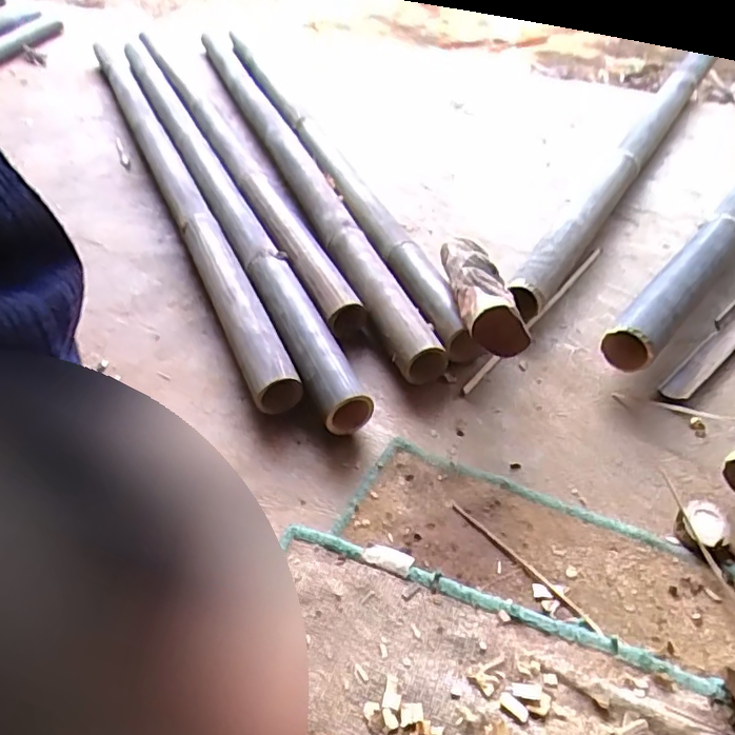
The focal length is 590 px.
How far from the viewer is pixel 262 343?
72.4 cm

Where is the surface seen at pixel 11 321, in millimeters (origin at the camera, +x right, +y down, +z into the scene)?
(-103, -13, 169)

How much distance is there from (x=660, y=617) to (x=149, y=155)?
45.35 inches

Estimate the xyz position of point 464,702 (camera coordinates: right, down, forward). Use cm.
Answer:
(8.0, 27.4, 48.1)

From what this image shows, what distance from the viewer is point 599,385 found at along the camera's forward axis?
72.5 centimetres

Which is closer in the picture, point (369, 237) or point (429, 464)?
point (429, 464)

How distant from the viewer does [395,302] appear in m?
0.785

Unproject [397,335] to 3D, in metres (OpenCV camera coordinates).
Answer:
(0.037, -0.039, 0.722)

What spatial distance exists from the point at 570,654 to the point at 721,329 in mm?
480

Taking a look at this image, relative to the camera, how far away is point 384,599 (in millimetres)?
549

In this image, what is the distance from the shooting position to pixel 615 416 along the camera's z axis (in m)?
0.690

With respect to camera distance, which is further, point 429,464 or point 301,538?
point 429,464

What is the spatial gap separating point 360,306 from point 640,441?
37.9 centimetres

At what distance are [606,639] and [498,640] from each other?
91mm

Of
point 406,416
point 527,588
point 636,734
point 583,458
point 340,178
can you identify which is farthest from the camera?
point 340,178

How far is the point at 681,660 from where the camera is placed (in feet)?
1.628

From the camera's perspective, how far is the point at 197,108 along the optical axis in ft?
4.367

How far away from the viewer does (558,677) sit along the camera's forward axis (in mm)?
492

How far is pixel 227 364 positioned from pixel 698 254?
633 millimetres

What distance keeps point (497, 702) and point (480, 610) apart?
7.5 centimetres

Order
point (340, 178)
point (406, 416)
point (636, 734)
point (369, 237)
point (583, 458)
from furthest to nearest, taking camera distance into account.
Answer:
point (340, 178), point (369, 237), point (406, 416), point (583, 458), point (636, 734)

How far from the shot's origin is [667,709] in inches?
18.42

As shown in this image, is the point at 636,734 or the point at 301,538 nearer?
the point at 636,734
